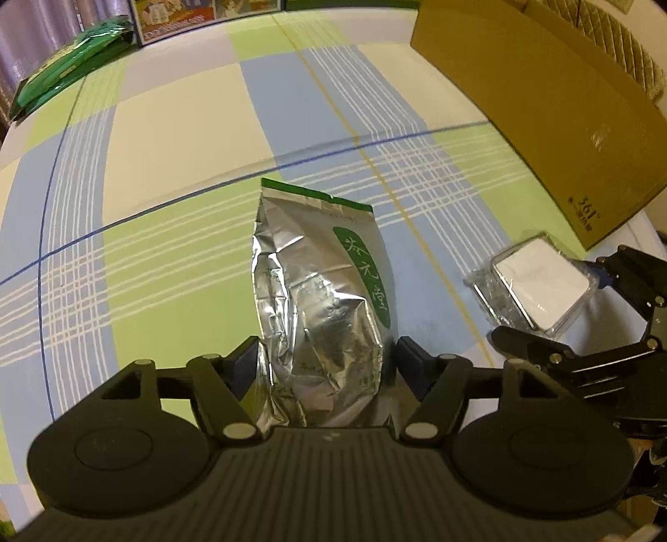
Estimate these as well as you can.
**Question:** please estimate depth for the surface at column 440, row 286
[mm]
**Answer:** 195

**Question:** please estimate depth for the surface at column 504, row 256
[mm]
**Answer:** 187

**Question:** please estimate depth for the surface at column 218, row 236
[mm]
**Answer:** 195

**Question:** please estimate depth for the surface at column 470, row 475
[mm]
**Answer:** 44

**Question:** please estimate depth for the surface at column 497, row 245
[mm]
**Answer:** 214

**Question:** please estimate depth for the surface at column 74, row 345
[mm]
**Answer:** 151

